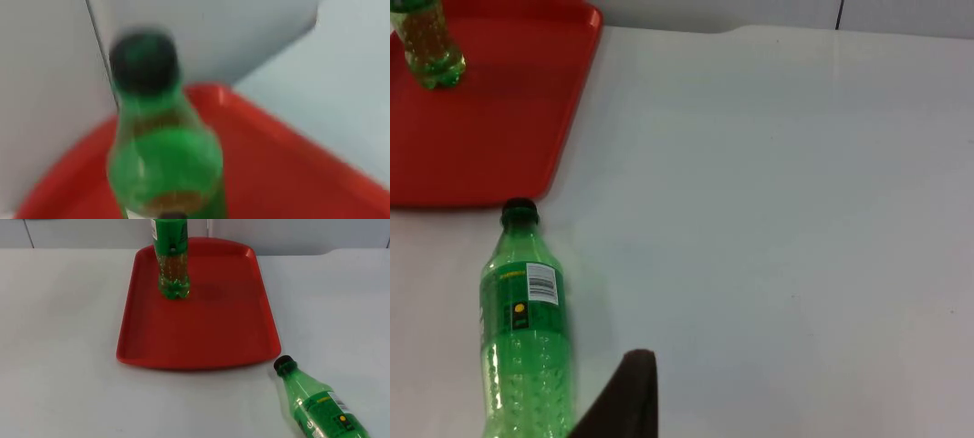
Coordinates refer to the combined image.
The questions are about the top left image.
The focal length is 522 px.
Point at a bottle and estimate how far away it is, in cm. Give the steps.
Pixel: (167, 172)
Opposite edges: (108, 171), (222, 160)
Apparent span = sqrt((222 - 108)**2 + (171 - 160)**2) = 115 px
Physical span ~ 6.2 cm
Depth = focal length * physical span / apparent span = 522 * 6.2 / 115 = 28.1 cm
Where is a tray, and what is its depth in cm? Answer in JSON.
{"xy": [326, 213], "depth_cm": 43.8}
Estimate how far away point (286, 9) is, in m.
0.58
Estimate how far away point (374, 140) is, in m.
0.49
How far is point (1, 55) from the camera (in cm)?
35.7
